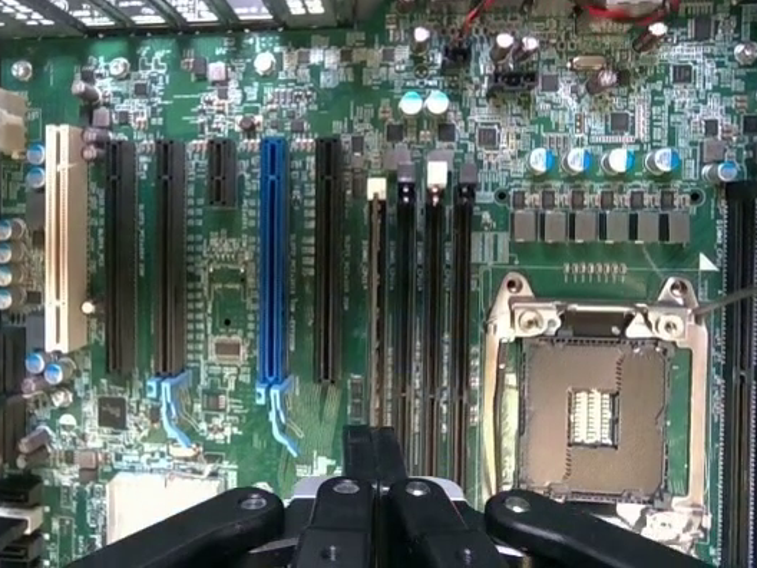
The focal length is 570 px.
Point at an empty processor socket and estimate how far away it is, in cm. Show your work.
Location: (591, 410)
Endpoints: (590, 500), (595, 341)
Span in the image = √((595 - 590)² + (500 - 341)²) = 159 px
Real span ≈ 5.8 cm
Depth = focal length · real span / span in the image = 570 · 5.8 / 159 = 20.8 cm
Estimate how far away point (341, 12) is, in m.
0.202
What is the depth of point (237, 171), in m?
0.218
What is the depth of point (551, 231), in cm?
19.9
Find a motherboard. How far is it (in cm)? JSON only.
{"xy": [240, 125], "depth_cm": 21.5}
